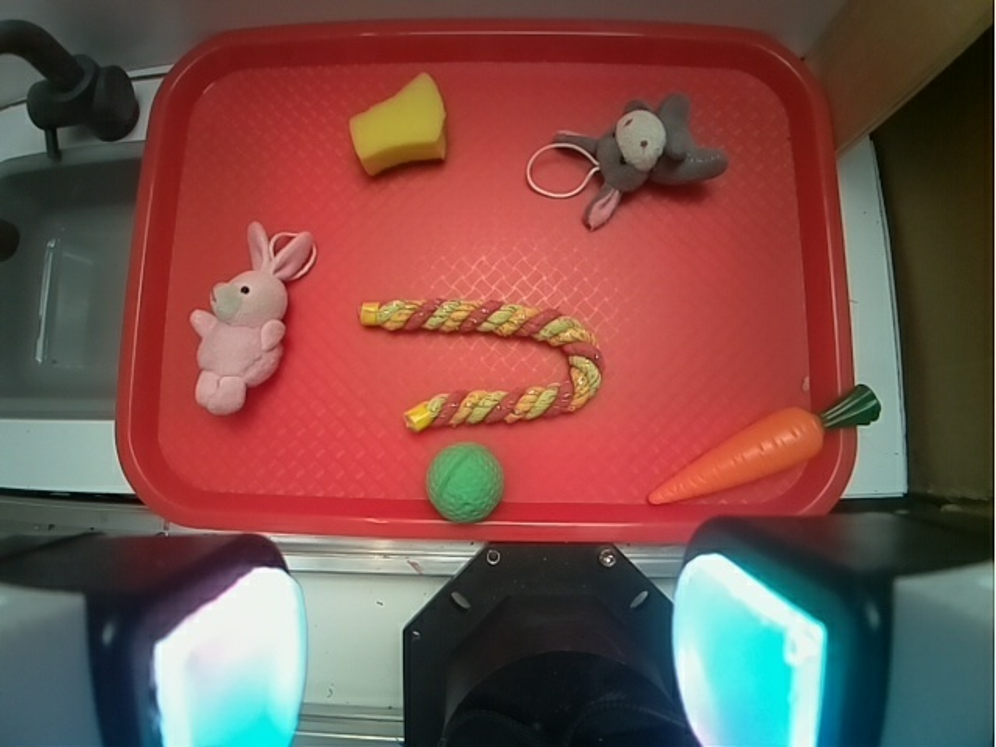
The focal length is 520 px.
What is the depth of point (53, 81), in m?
0.279
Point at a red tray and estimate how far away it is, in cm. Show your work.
Pixel: (710, 288)
Opposite edges: (129, 281), (844, 281)
Size in the image = 844 - 129 = 715 px
Physical size ≈ 41.2 cm
Distance from the camera = focal length × physical size / size in the image = 520 × 41.2 / 715 = 30.0 cm
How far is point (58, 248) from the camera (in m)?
0.314
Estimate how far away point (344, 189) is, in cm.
30.5
